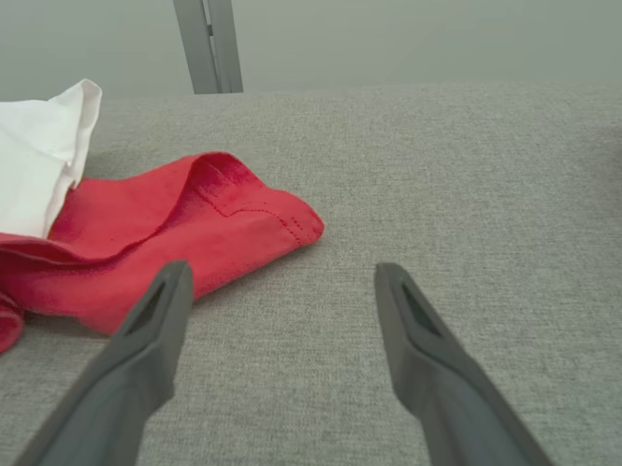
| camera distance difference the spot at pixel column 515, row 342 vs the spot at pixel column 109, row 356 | 9.7 centimetres |
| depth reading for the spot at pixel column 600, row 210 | 22.9 centimetres |
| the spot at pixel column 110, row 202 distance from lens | 22.2 centimetres |
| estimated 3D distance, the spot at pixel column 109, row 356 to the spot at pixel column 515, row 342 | 14.6 centimetres |
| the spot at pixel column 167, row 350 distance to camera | 8.2 centimetres |
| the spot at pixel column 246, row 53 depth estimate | 64.5 centimetres |
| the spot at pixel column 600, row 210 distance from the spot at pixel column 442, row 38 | 47.5 centimetres |
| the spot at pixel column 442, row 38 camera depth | 63.3 centimetres |
